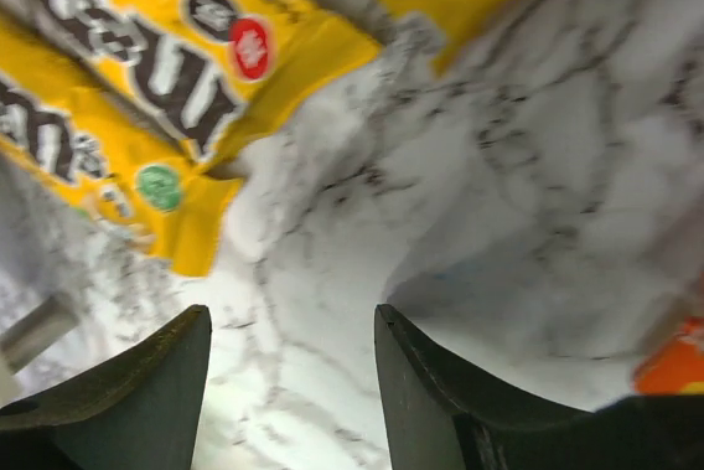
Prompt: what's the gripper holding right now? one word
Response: Nothing

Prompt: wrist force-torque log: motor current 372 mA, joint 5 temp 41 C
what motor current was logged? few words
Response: 372 mA

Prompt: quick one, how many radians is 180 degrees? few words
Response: Pi, about 3.14 radians

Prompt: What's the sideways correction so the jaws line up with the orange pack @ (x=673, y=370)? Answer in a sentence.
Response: The left/right displacement of the orange pack @ (x=673, y=370) relative to the tool tip is 8.2 centimetres right.

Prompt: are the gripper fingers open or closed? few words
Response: Open, with a gap between

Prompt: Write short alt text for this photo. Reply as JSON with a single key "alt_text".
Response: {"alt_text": "Wrist camera view of two dark gripper fingers over a white marbled surface with yellow packs at the upper left"}

